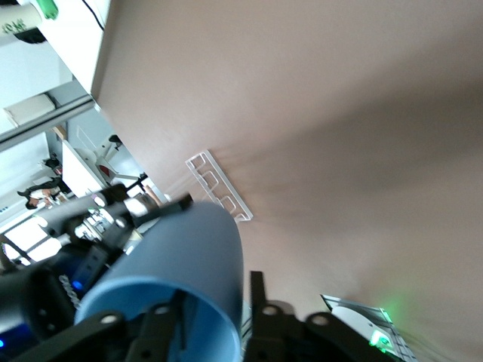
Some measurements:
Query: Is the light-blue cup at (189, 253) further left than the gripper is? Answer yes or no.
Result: Yes.
